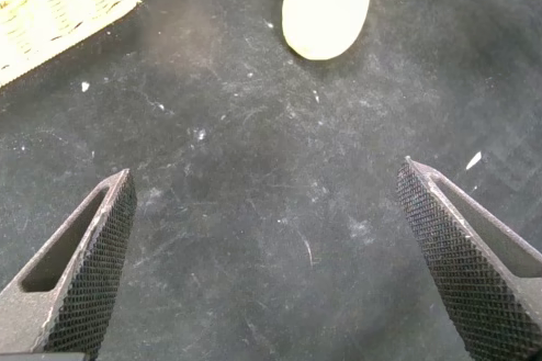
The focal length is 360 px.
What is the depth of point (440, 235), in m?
0.096
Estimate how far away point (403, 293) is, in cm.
25.9
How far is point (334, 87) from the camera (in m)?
0.295
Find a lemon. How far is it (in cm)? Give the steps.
Position in the image: (325, 20)
Edges: (282, 26), (362, 26)
Size in pixels = 362 - 282 = 80 px
True size ≈ 6.5 cm
Depth = focal length × true size / size in pixels = 360 × 6.5 / 80 = 29.2 cm
